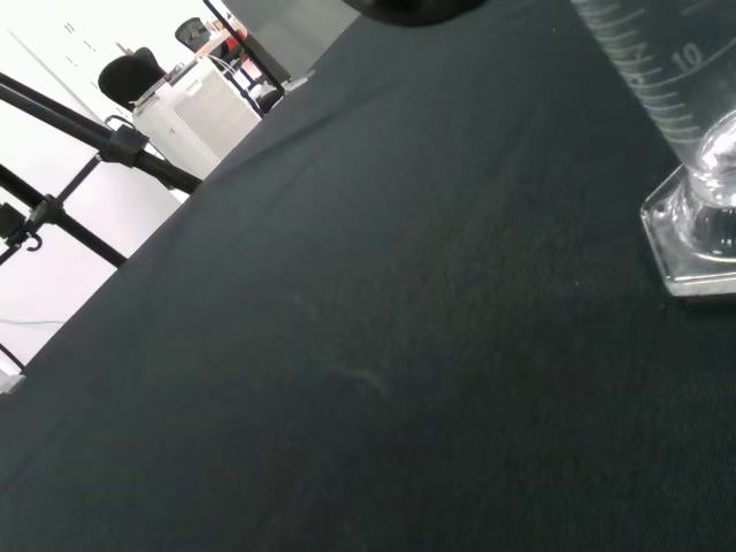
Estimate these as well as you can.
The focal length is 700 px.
- depth reading for the surface at (262,328): 30 centimeters
- the surface at (337,51) distance from lens: 78 centimeters
- the surface at (520,171) z distance from camera: 25 centimeters
- Distance (the surface at (138,196), the surface at (52,518)): 256 centimeters
- the surface at (52,518) camera range: 30 centimeters
